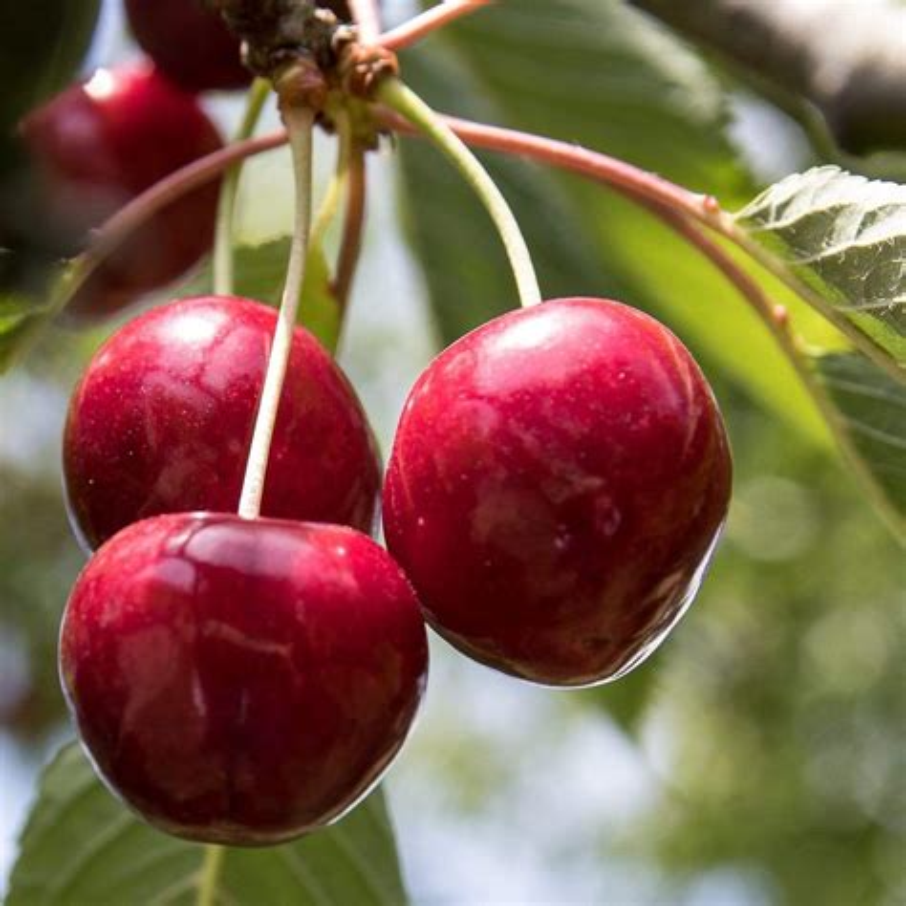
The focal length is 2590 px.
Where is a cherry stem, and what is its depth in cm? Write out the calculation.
Pixel: (285, 312)
Edge pixels: (251, 518), (308, 109)
Apparent span = √((308 − 251)² + (518 − 109)²) = 413 px
Physical span ≈ 2.8 cm
Distance from the camera = focal length × physical span / apparent span = 2590 × 2.8 / 413 = 17.6 cm
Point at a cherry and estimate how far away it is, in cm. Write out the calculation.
Pixel: (557, 490)
Edge pixels: (526, 677), (595, 299)
Apparent span = √((595 − 526)² + (677 − 299)²) = 384 px
Physical span ≈ 2.5 cm
Distance from the camera = focal length × physical span / apparent span = 2590 × 2.5 / 384 = 16.9 cm
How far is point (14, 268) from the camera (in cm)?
16.1
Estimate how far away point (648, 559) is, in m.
0.166
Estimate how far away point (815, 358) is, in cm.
21.8
